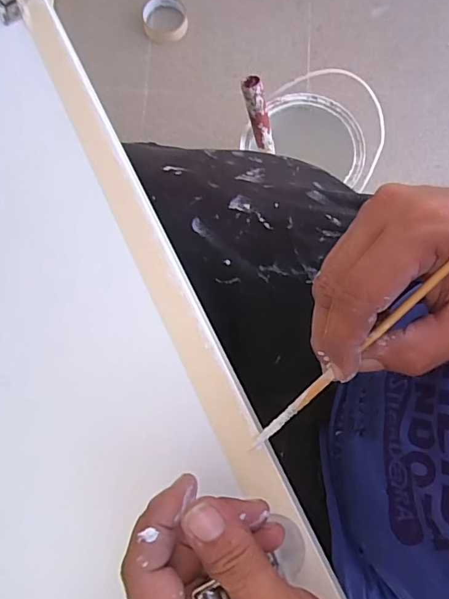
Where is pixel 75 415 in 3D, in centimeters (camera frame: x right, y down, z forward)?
(-15.8, 12.5, 51.6)

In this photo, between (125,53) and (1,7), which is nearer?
(1,7)

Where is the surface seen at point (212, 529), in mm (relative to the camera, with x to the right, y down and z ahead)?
(-4, 98, 199)

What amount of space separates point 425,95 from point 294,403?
779 mm

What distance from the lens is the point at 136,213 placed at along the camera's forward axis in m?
0.348

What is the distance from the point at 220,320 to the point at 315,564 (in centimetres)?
18.6

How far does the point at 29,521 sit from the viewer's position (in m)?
0.456

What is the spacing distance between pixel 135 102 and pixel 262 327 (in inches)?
25.53

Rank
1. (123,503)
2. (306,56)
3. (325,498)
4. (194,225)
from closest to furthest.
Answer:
(325,498)
(194,225)
(123,503)
(306,56)

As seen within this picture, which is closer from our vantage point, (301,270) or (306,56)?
(301,270)

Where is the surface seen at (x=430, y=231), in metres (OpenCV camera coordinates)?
(0.089, -0.029, 0.193)

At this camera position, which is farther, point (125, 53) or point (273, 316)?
point (125, 53)

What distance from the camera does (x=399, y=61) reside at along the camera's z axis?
835 millimetres

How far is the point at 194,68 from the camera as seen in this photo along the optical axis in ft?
2.843

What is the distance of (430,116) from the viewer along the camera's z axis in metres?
0.804

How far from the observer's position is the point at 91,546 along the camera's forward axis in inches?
18.43

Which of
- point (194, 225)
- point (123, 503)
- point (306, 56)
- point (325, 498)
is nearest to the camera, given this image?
point (325, 498)

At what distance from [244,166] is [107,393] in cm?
29.8

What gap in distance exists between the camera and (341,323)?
0.211m

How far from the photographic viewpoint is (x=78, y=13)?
2.923 ft

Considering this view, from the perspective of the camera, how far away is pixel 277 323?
37.2 cm

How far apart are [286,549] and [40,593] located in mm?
285

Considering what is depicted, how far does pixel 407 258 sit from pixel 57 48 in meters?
0.368
